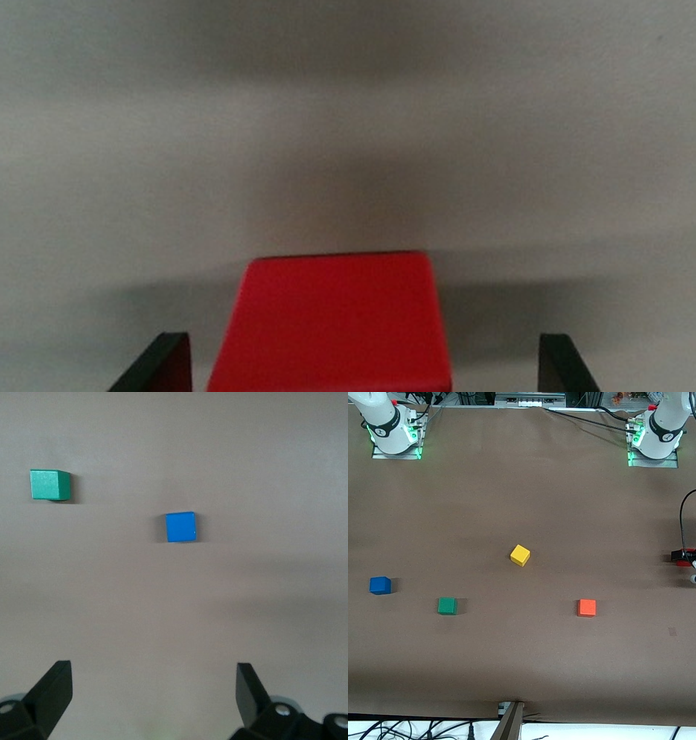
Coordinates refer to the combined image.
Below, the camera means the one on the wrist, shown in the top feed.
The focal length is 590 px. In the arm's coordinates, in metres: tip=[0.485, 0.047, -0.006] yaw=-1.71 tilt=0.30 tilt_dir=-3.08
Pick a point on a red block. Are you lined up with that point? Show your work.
Red block: at (329, 362)
Going straight down, the gripper lands at: (366, 343)
Error right in the image ~ -0.007 m
Error up in the image ~ 0.029 m (as if seen from straight overhead; perspective puts the point's pixel below the landing spot)
Image right, in the arm's axes = (cos(yaw), sin(yaw)) = (cos(-1.71), sin(-1.71)) = (-0.139, -0.990)
Image up, in the arm's axes = (-sin(yaw), cos(yaw)) = (0.990, -0.139)
Move = error right * image right + error up * image up = -0.007 * (-0.139, -0.990) + 0.029 * (0.990, -0.139) = (0.030, 0.003) m
New position = tip + move = (0.485, 0.047) + (0.030, 0.003) = (0.515, 0.050) m
Length of the move = sqrt(0.030**2 + 0.003**2) = 0.030 m
Lined up (within 0.02 m)? 0.030 >= 0.02, so no
